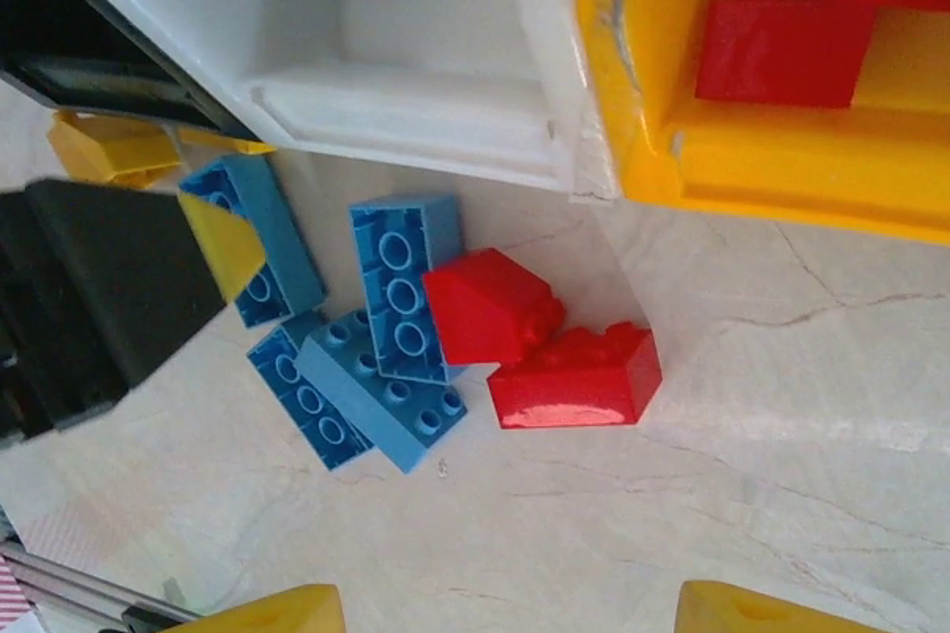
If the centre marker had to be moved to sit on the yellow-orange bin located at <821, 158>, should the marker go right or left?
Right.
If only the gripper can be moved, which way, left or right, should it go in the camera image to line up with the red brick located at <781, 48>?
Right.
